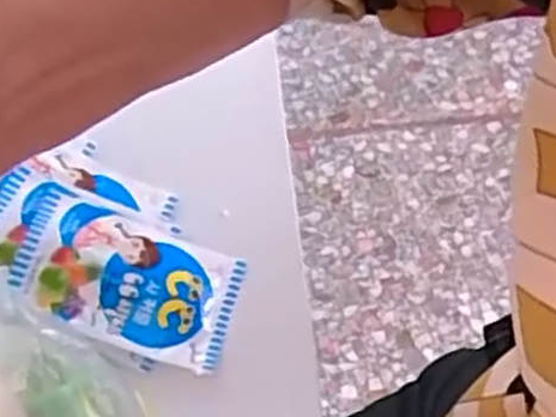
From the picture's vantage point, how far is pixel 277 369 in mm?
446

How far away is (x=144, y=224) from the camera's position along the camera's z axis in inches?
18.36

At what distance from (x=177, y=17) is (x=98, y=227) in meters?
0.18

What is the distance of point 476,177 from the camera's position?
136.1 cm

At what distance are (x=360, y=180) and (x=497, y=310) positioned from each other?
0.935 feet

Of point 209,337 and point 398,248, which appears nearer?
point 209,337

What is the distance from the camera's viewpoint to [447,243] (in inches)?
50.76

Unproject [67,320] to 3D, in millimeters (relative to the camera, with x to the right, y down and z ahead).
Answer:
(-96, 51, 425)

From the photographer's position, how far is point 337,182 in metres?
1.36

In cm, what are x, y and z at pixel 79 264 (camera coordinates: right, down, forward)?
(-9.3, 2.6, 43.6)

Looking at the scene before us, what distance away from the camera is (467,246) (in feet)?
4.21

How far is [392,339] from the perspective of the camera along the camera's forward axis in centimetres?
119.1

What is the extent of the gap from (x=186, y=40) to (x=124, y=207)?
0.17 m

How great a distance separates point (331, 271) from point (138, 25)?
0.99 meters

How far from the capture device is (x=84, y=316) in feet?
1.41

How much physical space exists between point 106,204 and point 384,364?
0.77 meters

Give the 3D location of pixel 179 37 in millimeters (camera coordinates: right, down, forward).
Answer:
(-33, -56, 308)

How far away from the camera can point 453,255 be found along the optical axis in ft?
4.19
